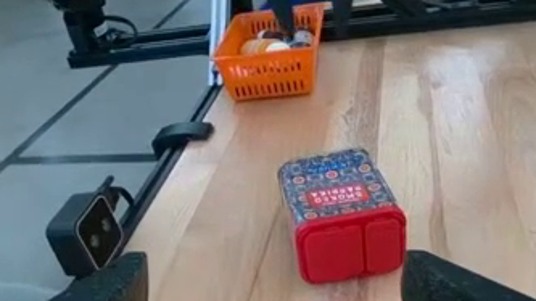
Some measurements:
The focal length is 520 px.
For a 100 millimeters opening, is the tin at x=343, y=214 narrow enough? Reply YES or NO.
YES
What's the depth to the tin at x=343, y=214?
About 309 millimeters.
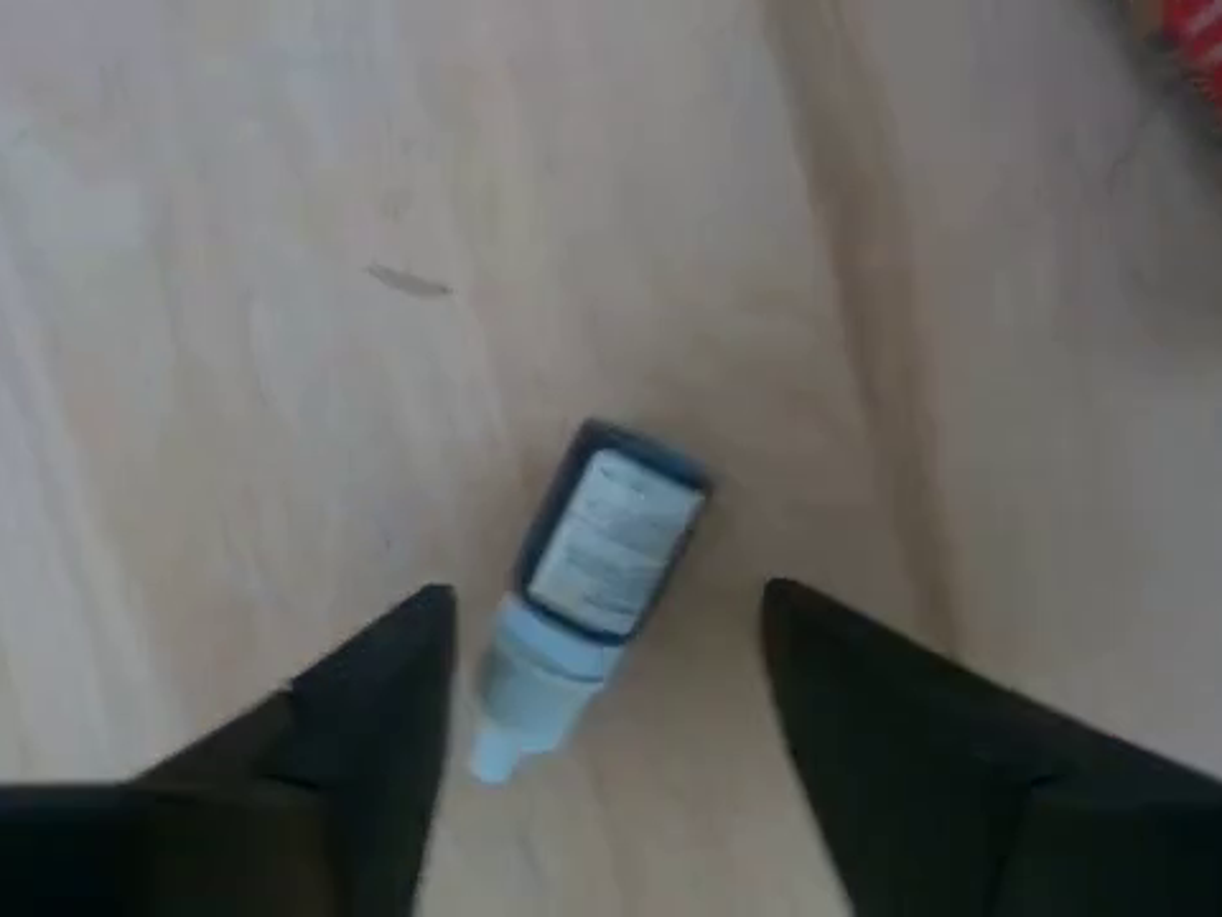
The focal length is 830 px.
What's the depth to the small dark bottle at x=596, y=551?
About 99 millimeters.
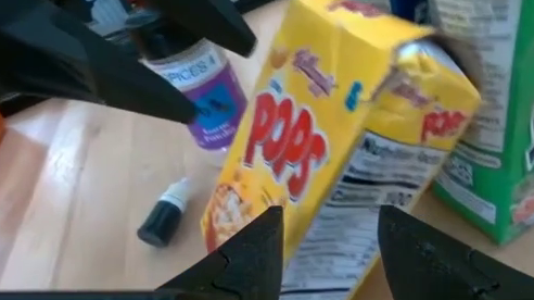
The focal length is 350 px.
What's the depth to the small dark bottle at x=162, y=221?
About 216 millimeters.
